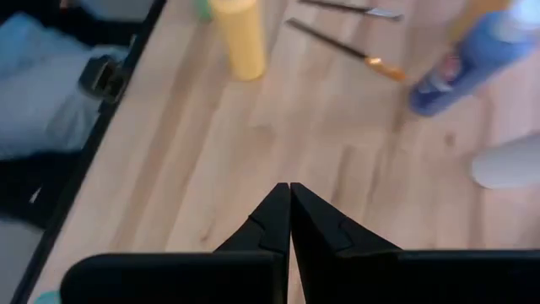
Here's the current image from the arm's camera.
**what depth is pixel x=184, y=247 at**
13.2 inches

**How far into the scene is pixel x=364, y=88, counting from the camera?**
14.7 inches

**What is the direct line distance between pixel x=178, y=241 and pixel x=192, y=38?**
11.3 inches

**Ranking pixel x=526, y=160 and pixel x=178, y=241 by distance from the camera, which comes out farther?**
pixel x=178, y=241

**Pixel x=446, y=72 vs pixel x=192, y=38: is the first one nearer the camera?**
yes

